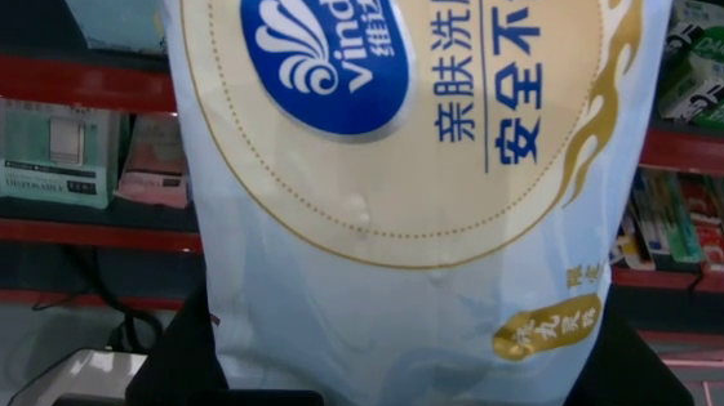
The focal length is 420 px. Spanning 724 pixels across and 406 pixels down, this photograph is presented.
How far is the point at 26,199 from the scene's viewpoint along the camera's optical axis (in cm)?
68.4

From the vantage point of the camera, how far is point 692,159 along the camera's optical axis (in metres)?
0.435

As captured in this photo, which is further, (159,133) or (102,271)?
(102,271)

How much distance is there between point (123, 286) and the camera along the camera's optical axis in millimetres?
1011

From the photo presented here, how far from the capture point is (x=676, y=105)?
41.1 cm

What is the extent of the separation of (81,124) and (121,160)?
3.34 inches

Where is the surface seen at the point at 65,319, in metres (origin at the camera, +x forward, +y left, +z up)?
(1.020, 0.745, -0.292)

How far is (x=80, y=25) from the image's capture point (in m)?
0.310

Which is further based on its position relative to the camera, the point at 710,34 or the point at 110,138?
the point at 110,138

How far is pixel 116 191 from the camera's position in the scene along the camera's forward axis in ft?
2.303

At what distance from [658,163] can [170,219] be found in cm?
70.0

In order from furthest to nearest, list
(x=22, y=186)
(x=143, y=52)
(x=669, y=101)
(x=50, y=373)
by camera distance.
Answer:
(x=50, y=373) → (x=22, y=186) → (x=669, y=101) → (x=143, y=52)

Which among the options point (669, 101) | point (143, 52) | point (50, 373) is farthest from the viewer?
point (50, 373)

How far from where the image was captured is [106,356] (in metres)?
0.935

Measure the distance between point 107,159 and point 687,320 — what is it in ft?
4.793

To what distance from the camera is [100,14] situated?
0.984ft

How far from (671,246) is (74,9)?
1.006 m

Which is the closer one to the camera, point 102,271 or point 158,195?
point 158,195

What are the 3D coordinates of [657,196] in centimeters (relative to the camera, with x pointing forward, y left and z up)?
(87.7, -60.2, 1.3)

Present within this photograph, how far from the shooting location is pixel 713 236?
2.844 ft

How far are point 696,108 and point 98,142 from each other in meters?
0.792

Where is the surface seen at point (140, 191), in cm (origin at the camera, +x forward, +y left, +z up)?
(70.5, 37.9, 1.9)

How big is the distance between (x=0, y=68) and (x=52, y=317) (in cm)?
92.6
